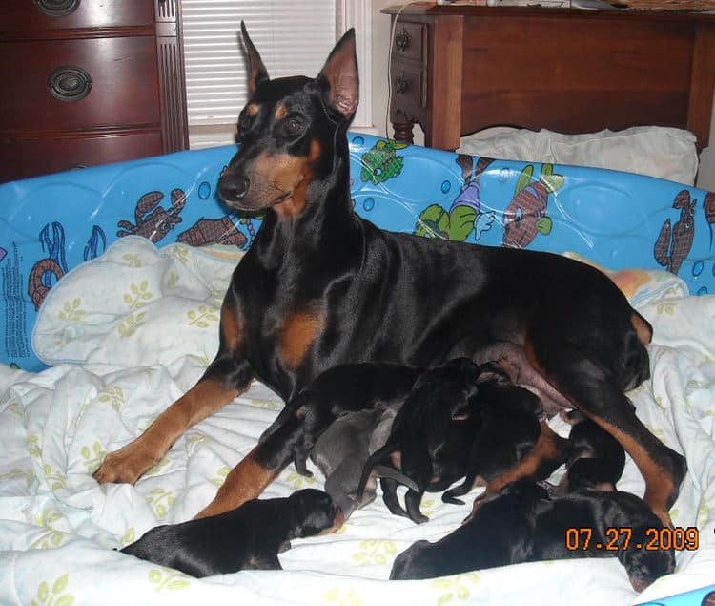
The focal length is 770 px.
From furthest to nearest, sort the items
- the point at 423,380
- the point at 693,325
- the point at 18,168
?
the point at 18,168
the point at 693,325
the point at 423,380

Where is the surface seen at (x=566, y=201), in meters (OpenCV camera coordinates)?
(0.96, -0.46, 3.53)

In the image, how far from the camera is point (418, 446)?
2223mm

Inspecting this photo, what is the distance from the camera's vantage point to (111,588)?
1.66 meters

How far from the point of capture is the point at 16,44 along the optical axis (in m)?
3.54

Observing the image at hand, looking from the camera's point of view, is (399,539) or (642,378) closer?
(399,539)

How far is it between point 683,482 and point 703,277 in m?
1.42

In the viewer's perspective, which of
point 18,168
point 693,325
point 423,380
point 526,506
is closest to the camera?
point 526,506

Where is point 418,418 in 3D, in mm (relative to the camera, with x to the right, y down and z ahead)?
(184, 345, 2309)

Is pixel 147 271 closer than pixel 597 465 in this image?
No

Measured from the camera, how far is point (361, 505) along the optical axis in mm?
2295

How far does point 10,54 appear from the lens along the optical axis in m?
3.54

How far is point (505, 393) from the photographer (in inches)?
96.0

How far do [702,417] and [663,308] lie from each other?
1.91 feet

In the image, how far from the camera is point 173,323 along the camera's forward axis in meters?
3.06

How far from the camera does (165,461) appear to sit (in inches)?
99.7

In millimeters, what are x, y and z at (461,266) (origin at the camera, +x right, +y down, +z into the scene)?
(390, -135, 2881)

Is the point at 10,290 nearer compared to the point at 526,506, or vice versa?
the point at 526,506

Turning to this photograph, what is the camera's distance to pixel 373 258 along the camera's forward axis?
8.87ft

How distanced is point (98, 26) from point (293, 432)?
233cm

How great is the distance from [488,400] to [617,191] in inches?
60.4

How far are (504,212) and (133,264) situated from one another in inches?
65.7

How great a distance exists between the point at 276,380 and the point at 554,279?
1054 millimetres
